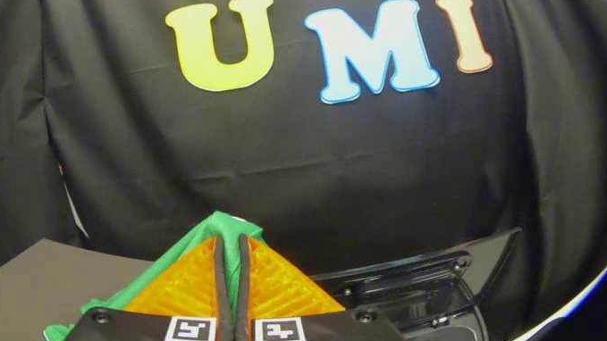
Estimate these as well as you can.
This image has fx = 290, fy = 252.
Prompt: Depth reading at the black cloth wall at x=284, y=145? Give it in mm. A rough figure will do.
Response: The estimated depth of the black cloth wall at x=284, y=145 from the camera is 846 mm.

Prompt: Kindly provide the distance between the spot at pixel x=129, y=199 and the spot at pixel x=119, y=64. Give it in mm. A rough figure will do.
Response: The 3D distance between the spot at pixel x=129, y=199 and the spot at pixel x=119, y=64 comes to 507 mm.

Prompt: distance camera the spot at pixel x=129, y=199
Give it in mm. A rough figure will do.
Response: From where the picture was taken, the spot at pixel x=129, y=199 is about 841 mm away.

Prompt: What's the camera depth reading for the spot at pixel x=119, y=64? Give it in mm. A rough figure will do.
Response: In camera coordinates, the spot at pixel x=119, y=64 has a depth of 691 mm.

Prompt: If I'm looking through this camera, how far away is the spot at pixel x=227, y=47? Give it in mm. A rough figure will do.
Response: Along the camera's viewing axis, the spot at pixel x=227, y=47 is 754 mm out.

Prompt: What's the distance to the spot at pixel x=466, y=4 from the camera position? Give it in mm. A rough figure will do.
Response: The spot at pixel x=466, y=4 sits 760 mm from the camera.

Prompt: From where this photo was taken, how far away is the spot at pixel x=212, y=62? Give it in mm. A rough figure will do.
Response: From where the picture was taken, the spot at pixel x=212, y=62 is about 760 mm away.

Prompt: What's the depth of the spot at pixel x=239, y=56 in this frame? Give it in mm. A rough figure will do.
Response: Relative to the camera, the spot at pixel x=239, y=56 sits at a depth of 766 mm.

